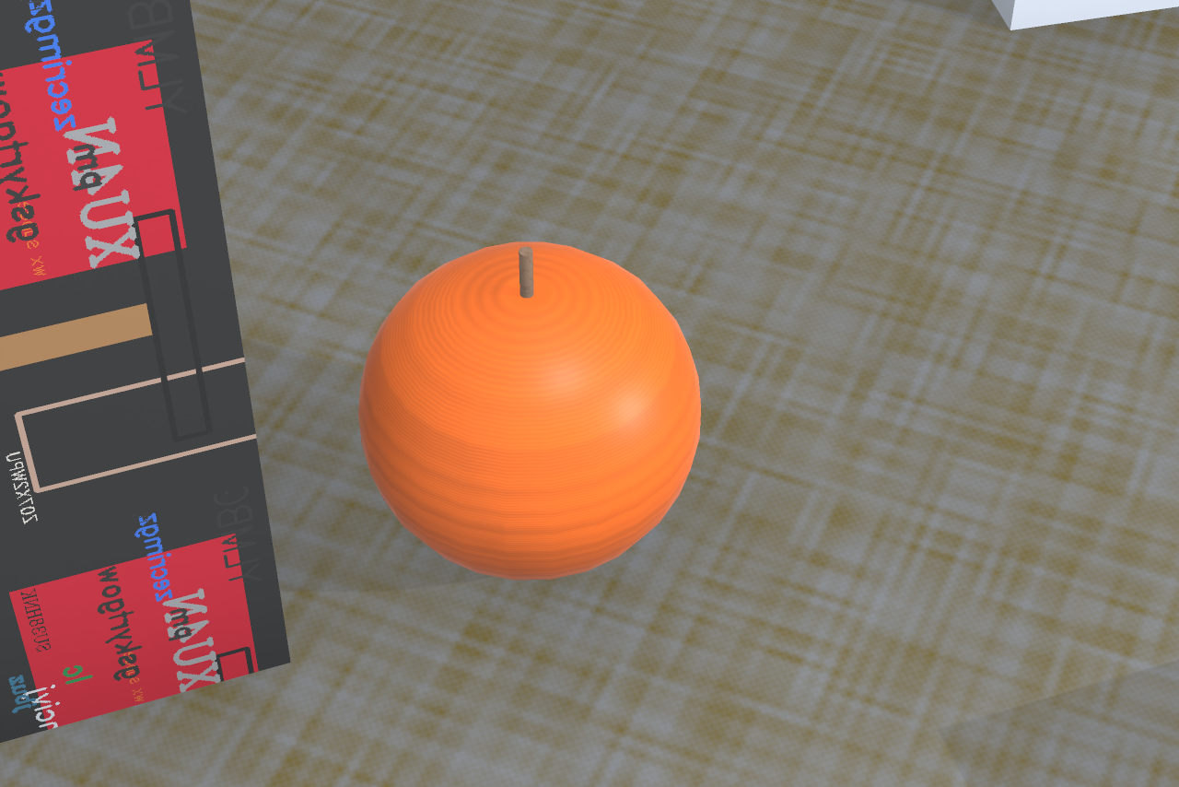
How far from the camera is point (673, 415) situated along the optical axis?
0.41 m

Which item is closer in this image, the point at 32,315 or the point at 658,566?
the point at 32,315

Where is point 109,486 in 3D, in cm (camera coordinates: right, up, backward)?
(-8.0, -1.5, -37.2)

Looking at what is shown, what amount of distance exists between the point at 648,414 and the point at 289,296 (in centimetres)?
12.1

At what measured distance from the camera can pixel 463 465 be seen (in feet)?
1.30

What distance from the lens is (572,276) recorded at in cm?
40.9

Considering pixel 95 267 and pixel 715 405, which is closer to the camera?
pixel 95 267

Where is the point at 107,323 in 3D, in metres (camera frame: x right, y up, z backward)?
(-0.075, 0.011, -0.349)

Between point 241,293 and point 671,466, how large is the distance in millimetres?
129

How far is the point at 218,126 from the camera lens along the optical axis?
53.5cm

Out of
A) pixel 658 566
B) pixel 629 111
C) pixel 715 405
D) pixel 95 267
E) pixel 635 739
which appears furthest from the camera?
pixel 629 111

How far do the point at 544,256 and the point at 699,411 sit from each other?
1.61 inches

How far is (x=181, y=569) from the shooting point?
392 mm

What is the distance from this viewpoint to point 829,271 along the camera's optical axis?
0.50 metres

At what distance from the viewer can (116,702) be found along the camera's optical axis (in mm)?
410

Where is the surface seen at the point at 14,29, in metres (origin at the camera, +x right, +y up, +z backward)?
(-0.079, 0.050, -0.308)

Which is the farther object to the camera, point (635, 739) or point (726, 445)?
point (726, 445)

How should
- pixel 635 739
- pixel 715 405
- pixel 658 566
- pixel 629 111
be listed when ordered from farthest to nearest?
pixel 629 111, pixel 715 405, pixel 658 566, pixel 635 739

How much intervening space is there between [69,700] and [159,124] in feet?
0.42

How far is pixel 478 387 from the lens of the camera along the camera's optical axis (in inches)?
15.55

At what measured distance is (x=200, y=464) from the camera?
37.6 cm

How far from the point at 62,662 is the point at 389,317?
0.09 metres
